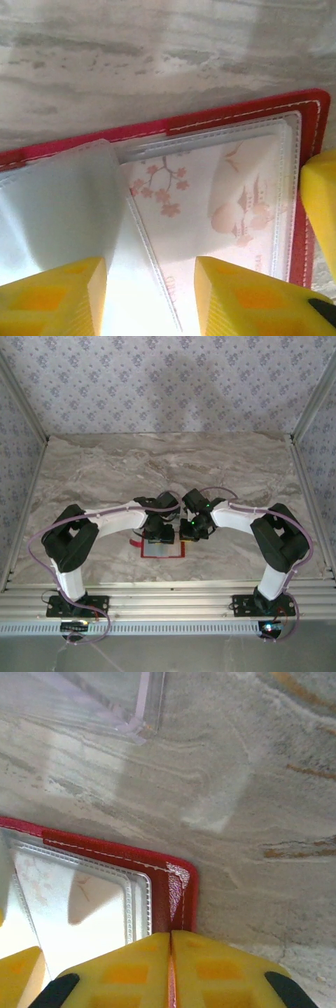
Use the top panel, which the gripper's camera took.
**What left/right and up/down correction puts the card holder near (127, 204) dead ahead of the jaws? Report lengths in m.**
left 0.007 metres, up 0.024 metres

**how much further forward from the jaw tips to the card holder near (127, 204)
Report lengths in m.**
0.005 metres

